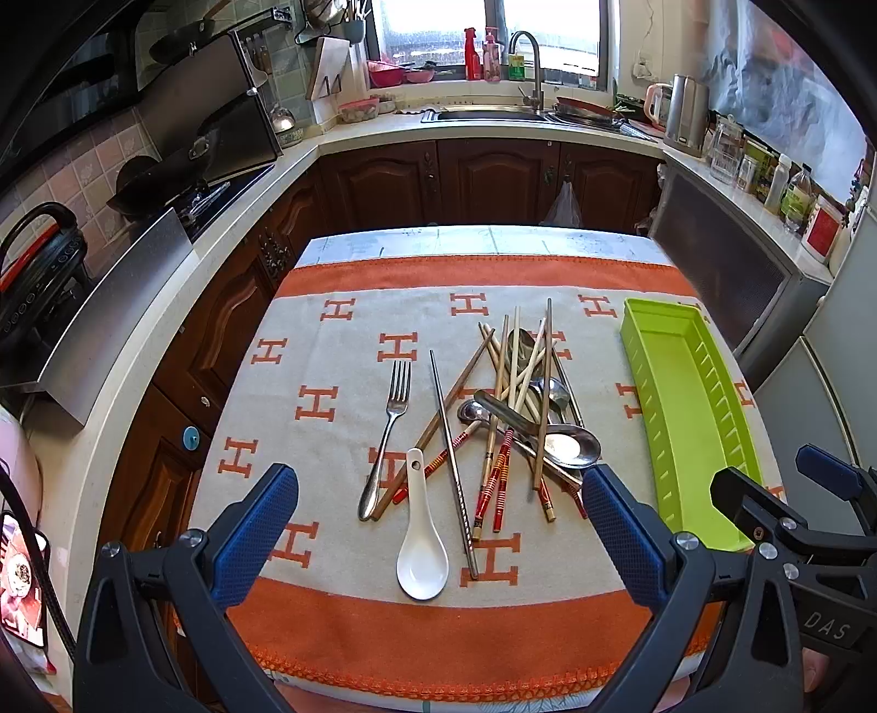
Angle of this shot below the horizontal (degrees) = 49
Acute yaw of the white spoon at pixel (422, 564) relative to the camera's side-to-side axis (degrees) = 89
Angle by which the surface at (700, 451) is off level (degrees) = 0
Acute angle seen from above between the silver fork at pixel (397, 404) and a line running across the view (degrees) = 82
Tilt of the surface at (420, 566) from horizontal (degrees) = 10
